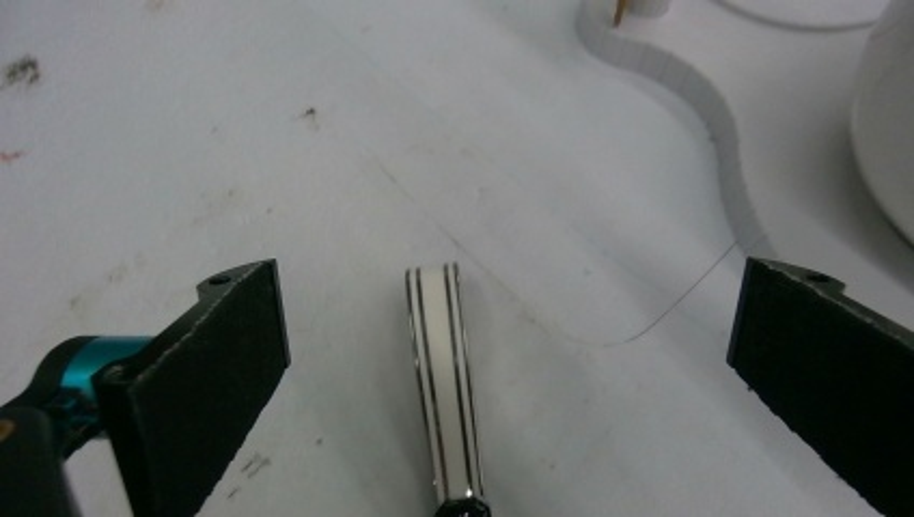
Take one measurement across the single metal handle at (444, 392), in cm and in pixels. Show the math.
True size: about 1.5 cm
Opposite edges: (421, 396), (470, 389)
Size in the image = sqrt((470 - 421)^2 + (396 - 389)^2) = 49 px
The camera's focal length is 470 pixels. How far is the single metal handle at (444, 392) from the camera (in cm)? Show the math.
Distance = focal length * true size / size in the image = 470 * 1.5 / 49 = 14.4 cm
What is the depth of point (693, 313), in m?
0.16
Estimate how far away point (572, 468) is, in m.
0.14
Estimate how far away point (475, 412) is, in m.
0.14
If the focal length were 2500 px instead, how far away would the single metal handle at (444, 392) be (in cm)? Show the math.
Distance = focal length * true size / size in the image = 2500 * 1.5 / 49 = 76.5 cm
